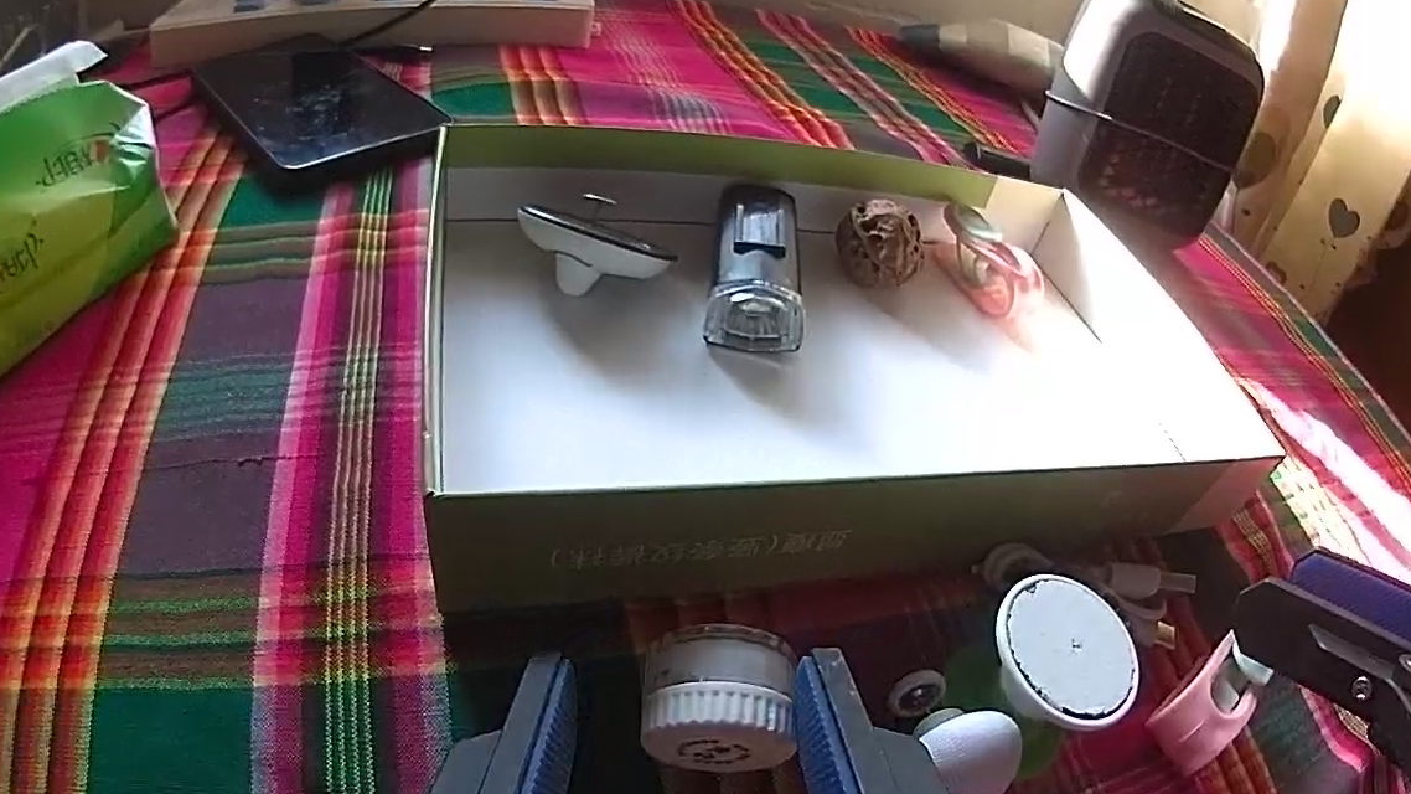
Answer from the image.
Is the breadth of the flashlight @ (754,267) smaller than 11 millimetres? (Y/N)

N.

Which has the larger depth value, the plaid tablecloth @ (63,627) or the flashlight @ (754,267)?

The flashlight.

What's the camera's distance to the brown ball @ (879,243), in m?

0.233 metres.

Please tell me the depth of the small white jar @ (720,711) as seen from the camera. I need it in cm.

11.6 centimetres.

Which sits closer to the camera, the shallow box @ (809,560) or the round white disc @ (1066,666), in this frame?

The round white disc.

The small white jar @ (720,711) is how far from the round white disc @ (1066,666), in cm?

6.6 centimetres.

